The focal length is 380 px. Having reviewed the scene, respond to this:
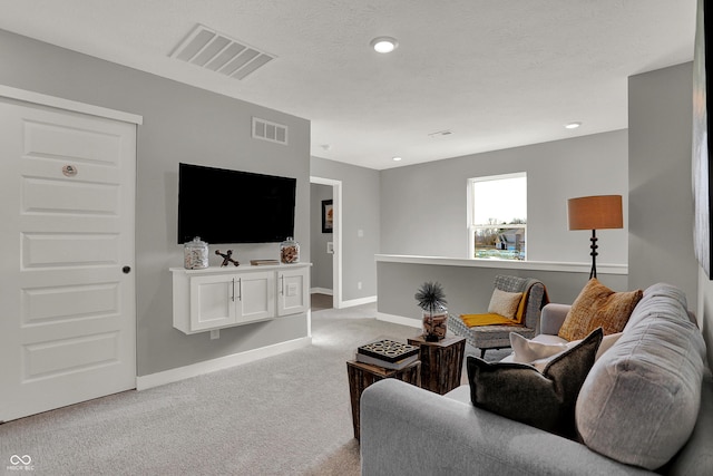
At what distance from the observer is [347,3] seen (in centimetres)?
210

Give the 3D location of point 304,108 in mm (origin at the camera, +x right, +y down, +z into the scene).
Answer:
(-519, -1294, 3789)

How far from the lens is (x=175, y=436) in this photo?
2260 mm

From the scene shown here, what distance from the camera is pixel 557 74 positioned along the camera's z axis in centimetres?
301

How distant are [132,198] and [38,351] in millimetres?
1207

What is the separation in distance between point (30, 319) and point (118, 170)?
1.18 metres

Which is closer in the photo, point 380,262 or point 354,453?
point 354,453

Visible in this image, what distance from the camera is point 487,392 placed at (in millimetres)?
1094

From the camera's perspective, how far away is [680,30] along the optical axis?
7.85 ft

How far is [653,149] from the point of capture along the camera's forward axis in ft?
9.75

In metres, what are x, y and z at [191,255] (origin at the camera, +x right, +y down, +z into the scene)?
(-1.34, 0.14, 3.06)

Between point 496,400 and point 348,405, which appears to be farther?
point 348,405

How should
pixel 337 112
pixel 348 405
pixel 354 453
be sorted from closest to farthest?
pixel 354 453
pixel 348 405
pixel 337 112

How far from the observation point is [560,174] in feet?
16.6

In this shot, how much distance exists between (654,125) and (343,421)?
3228mm

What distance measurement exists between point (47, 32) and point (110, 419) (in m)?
2.54

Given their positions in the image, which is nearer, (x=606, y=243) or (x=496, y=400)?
(x=496, y=400)

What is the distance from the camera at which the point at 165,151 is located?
3.13 m

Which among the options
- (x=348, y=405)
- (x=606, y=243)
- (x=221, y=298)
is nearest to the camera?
(x=348, y=405)

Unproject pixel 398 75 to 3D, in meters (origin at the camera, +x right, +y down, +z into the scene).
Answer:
(0.33, -1.30, 3.03)

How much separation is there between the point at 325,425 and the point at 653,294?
1.95 meters

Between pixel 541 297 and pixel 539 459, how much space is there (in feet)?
9.23

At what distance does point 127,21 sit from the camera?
7.55ft
